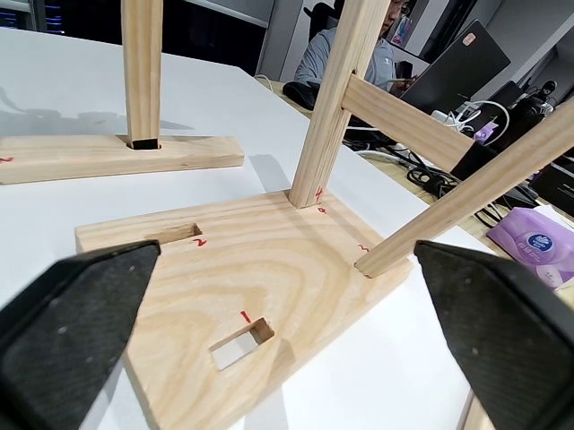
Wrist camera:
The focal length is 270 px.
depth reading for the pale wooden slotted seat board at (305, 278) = 20.0 cm.
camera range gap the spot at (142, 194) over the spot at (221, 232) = 3.6 cm.
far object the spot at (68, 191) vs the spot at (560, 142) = The spot at (68, 191).
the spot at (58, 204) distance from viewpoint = 20.4 cm.
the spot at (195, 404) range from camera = 12.2 cm.
